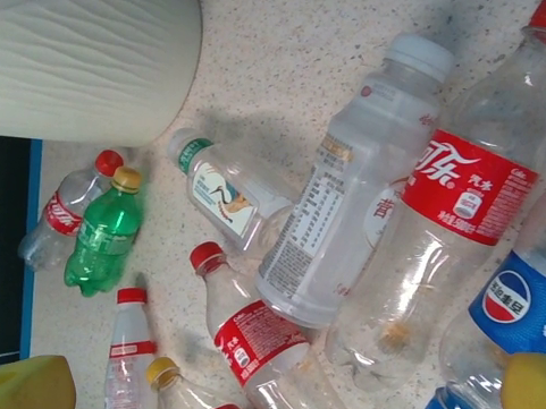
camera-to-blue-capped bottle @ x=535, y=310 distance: 204 millimeters
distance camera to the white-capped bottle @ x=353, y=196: 274 millimeters
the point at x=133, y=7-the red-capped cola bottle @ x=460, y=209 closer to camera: the red-capped cola bottle @ x=460, y=209
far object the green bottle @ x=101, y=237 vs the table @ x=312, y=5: the green bottle
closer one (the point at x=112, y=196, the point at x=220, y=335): the point at x=220, y=335
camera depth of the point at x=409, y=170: 272 millimeters
